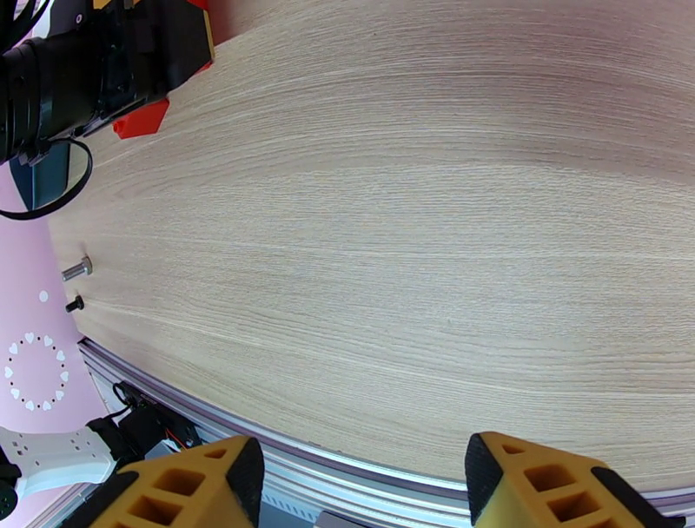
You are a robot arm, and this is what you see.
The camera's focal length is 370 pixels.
nearer the camera, the point at (183,103) or the point at (265,20): the point at (265,20)
farthest of the point at (144,381) and the point at (485,395): the point at (144,381)
camera depth of the point at (431,82): 163 mm
the point at (129,47) vs the point at (429,412) closest: the point at (129,47)
Euclidean the point at (485,395)–the point at (129,47): 277 mm
spatial distance the point at (429,412) to the point at (431,82): 207 mm
